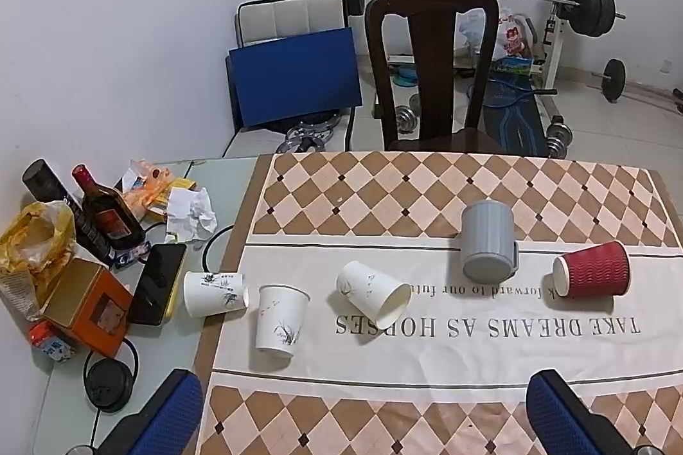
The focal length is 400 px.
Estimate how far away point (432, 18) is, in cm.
103.5
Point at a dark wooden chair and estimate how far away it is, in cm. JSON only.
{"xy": [433, 65], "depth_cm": 115.1}
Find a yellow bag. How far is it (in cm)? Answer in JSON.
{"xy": [31, 241], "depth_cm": 48.0}
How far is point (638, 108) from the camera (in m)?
2.23
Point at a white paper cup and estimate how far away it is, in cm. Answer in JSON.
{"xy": [373, 293], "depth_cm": 55.2}
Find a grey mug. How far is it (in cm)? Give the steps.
Pixel: (487, 240)
Opposite edges: (488, 198), (488, 285)
Size in pixels = 285 - 198 = 87 px
Real size ≈ 13.7 cm
Distance = focal length · real size / size in pixels = 400 · 13.7 / 87 = 63.0 cm
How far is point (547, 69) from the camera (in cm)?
207.2
